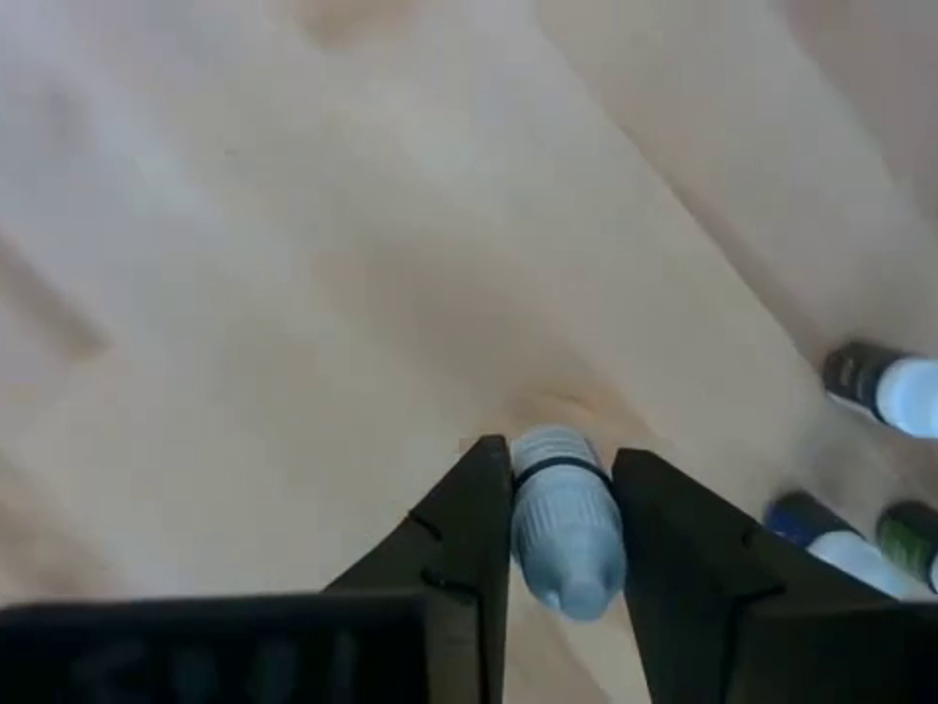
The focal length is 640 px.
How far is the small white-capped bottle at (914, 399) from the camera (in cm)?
14.3
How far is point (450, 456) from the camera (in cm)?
17.0
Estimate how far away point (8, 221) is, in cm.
15.3
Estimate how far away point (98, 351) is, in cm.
15.9
